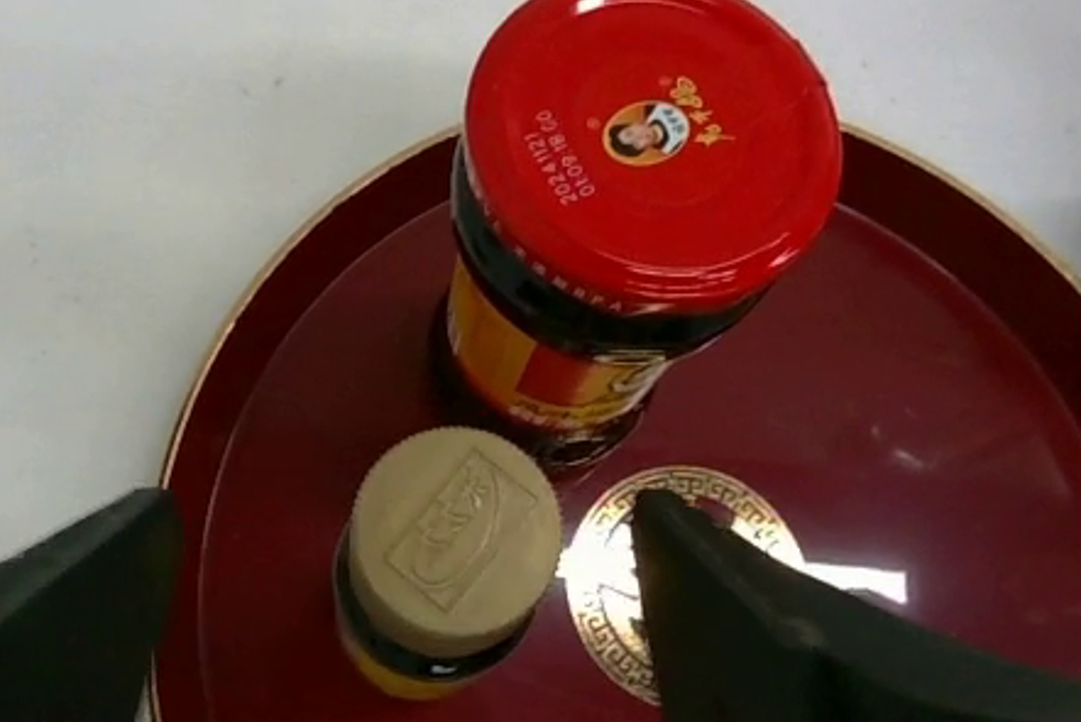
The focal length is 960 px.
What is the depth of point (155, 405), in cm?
28.5
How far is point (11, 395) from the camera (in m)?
0.283
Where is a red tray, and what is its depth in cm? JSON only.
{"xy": [937, 542], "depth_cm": 28.5}
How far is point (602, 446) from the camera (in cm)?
26.7
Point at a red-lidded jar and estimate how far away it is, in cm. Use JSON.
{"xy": [644, 135], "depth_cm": 16.2}
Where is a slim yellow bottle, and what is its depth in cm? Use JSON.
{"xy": [443, 551], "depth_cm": 12.3}
